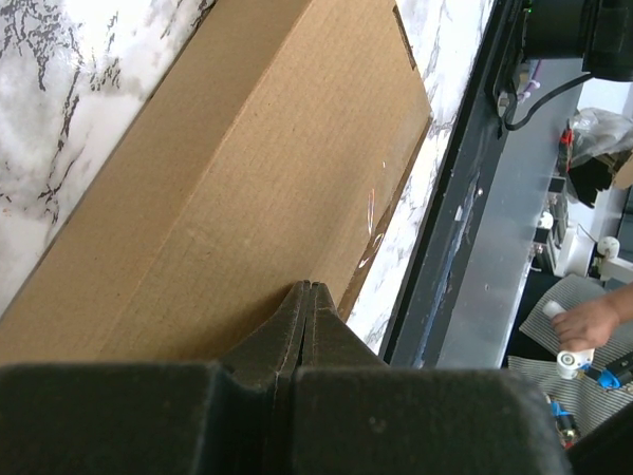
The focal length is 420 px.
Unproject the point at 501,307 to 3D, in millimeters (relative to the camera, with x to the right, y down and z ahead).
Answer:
(321, 122, 706)

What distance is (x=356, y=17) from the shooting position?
0.14 meters

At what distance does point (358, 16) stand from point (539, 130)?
2.009 feet

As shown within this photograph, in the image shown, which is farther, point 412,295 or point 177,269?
point 412,295

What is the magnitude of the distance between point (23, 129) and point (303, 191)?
81 mm

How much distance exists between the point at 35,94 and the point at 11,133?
1.3 cm

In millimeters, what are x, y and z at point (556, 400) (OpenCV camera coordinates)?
(532, 362, 893)

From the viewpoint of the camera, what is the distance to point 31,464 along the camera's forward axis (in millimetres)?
30

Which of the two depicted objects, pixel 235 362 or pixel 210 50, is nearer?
pixel 235 362

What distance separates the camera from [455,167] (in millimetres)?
389

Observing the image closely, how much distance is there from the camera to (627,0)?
1.155 feet

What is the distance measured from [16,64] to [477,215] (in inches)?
17.74

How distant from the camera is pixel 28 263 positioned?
12.4 centimetres

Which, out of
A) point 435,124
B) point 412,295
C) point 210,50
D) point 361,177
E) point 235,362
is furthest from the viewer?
point 412,295

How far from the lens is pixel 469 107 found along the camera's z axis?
1.283ft

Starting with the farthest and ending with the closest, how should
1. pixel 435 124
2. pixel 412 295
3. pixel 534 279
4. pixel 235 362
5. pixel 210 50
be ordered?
pixel 534 279 > pixel 412 295 > pixel 435 124 > pixel 210 50 > pixel 235 362

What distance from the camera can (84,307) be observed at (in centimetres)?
10.1

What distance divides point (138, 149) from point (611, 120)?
80.82 inches

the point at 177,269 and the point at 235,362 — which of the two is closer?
the point at 235,362

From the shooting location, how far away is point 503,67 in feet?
1.34

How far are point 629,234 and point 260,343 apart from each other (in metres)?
2.54

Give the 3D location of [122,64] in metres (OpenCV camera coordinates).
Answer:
(-0.062, -0.055, 0.133)

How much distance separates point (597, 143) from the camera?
5.330ft
